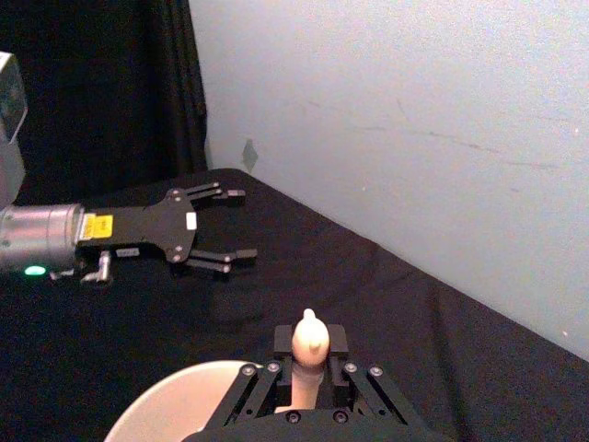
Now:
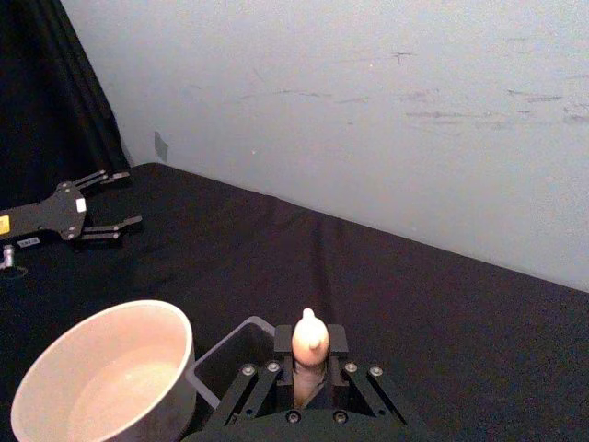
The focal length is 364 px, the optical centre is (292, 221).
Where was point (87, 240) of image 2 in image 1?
[193, 267]
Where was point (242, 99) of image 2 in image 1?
[370, 130]
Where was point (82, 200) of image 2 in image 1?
[193, 215]
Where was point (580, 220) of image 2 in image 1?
out of view
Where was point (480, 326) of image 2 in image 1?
out of view
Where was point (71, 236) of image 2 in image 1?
[177, 258]
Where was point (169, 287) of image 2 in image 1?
[256, 330]
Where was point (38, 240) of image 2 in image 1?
[137, 253]
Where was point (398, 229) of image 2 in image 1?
[541, 327]
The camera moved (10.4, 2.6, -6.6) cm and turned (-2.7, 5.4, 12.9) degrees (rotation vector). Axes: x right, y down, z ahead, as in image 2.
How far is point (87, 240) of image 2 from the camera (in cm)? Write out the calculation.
In image 1: (193, 267)
Lens distortion: small
With the camera's turn undone = (193, 267) rotated by (2.7, -5.4, -12.9) degrees = (167, 276)
Disparity in x = 167 - 87 = 80 px
Pixels from centre = 167 - 292 = -125 px
Depth = (focal length × move right - pixels from centre × move ahead) / disparity = (364 × 10.4 - (-125) × (-6.6)) / 80 = (3785.6 - 825) / 80 = 2960.6 / 80 = 37.0 cm
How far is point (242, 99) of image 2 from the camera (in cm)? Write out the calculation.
In image 1: (370, 130)
Lens distortion: small
With the camera's turn undone = (370, 130) rotated by (2.7, -5.4, -12.9) degrees = (312, 102)
Disparity in x = 312 - 242 = 70 px
Pixels from centre = 312 - 292 = 20 px
Depth = (focal length × move right - pixels from centre × move ahead) / disparity = (364 × 10.4 - 20 × (-6.6)) / 70 = (3785.6 - (-132)) / 70 = 3917.6 / 70 = 56.0 cm
